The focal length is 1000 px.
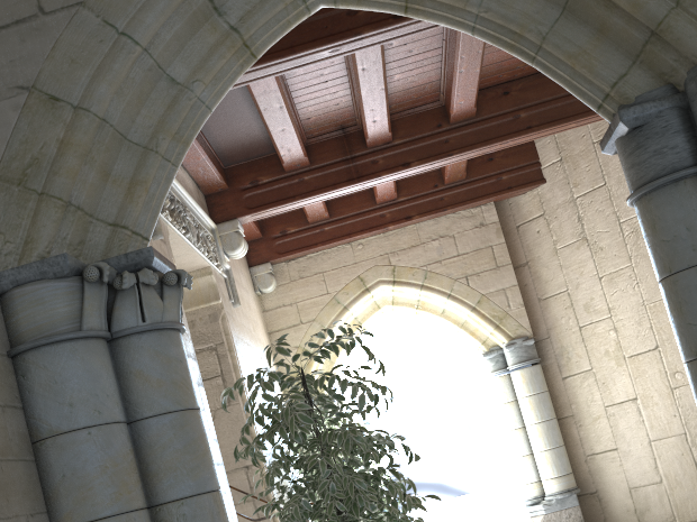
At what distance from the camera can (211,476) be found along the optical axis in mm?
2663

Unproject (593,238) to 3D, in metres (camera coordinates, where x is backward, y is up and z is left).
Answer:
(-8.04, 0.17, -1.95)

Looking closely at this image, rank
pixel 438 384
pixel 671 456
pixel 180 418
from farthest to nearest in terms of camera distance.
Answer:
1. pixel 438 384
2. pixel 671 456
3. pixel 180 418

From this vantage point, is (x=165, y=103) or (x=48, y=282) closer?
(x=48, y=282)

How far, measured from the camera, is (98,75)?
2.67m

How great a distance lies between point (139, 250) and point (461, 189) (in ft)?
19.4

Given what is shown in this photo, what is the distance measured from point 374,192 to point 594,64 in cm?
538

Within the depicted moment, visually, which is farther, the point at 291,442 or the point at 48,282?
the point at 291,442

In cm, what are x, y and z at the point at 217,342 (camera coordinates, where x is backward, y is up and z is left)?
(-633, -52, 84)

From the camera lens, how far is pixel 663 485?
763cm

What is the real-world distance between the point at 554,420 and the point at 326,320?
6.76 ft

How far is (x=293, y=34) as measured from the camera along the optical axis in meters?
4.72

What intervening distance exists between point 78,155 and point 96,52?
279 mm

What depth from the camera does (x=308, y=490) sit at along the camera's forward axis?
3846mm

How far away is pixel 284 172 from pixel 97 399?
4.56 m

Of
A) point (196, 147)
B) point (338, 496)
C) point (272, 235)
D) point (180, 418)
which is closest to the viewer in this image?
point (180, 418)

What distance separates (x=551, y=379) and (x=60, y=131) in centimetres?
637

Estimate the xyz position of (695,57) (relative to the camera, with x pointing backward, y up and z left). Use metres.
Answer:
(-2.59, 0.51, -0.87)

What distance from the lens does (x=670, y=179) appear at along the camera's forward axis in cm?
264

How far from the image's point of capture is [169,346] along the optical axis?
107 inches

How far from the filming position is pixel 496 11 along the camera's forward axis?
2795 mm

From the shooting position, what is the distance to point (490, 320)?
8.28 metres

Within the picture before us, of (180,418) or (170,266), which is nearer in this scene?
(180,418)
